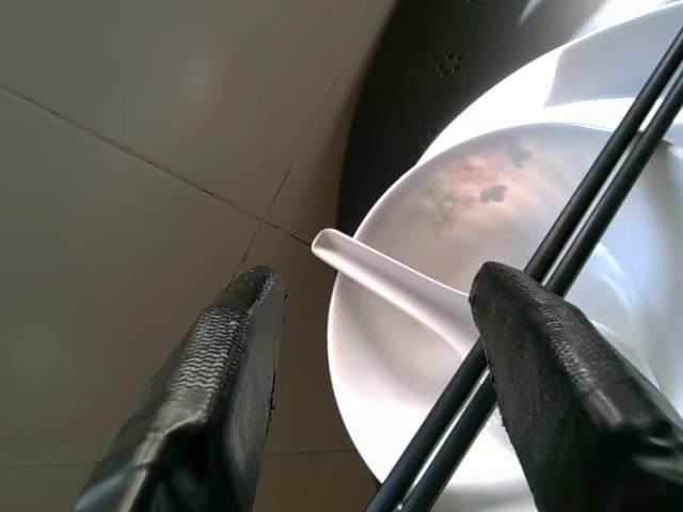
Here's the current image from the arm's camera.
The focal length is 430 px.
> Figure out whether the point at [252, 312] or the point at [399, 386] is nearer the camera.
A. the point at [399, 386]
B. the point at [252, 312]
B
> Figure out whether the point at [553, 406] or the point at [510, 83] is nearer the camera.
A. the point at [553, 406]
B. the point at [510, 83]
A
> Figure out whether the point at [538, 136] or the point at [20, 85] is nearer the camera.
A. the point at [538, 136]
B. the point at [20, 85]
A
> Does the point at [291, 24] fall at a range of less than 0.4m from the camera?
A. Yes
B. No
A
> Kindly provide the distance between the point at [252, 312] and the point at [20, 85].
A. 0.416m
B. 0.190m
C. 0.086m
B
